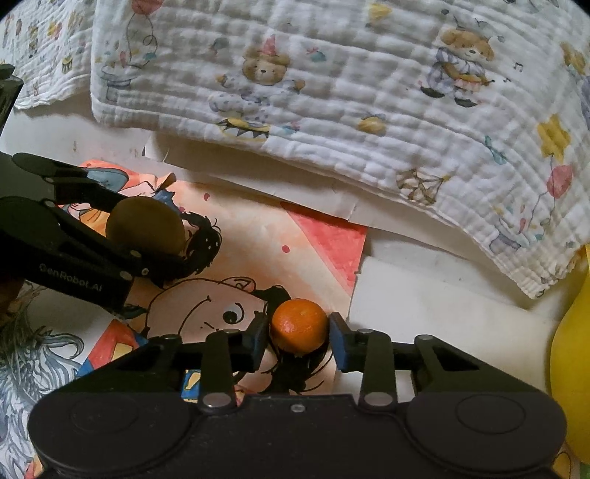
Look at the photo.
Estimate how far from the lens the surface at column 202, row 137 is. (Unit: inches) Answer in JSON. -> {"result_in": 6.8}
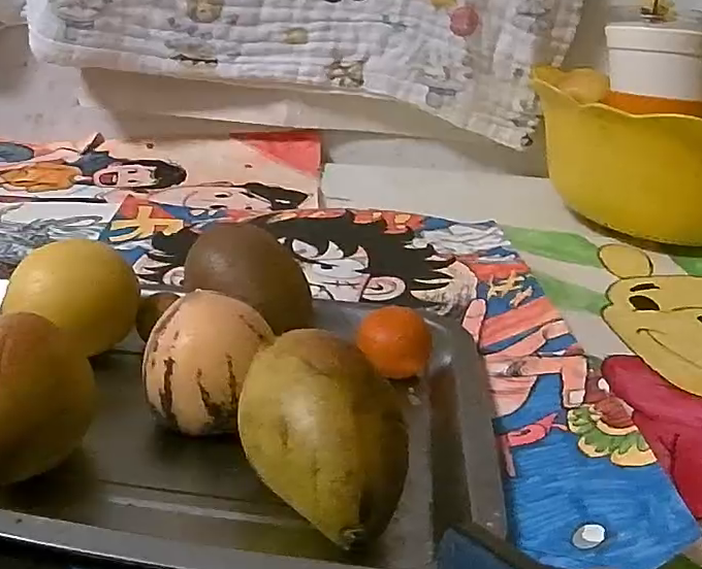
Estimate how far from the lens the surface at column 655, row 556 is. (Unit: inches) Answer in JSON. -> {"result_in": 7.8}
